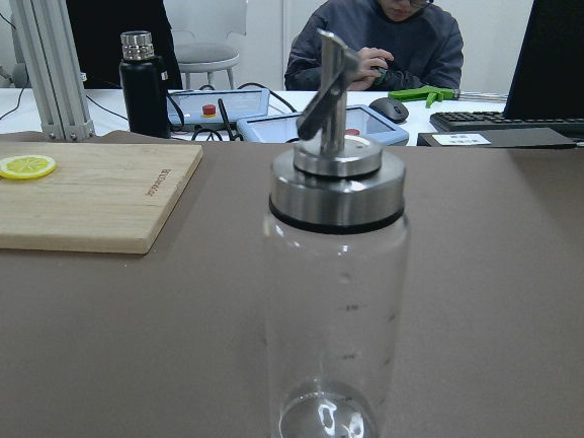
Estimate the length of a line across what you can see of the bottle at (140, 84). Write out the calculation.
Actual size ≈ 7.1 cm
Opposite edges: (121, 86), (163, 83)
Size in the image = √((163 - 121)² + (86 - 83)²) = 42 px
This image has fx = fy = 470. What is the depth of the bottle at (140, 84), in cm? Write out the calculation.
Depth = focal length · actual size / size in the image = 470 · 7.1 / 42 = 79.5 cm
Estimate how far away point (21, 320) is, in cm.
35.3
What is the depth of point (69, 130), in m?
0.667
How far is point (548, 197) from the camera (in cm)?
50.3
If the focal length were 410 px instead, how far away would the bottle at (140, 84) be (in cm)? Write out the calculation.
Depth = focal length · actual size / size in the image = 410 · 7.1 / 42 = 69.3 cm
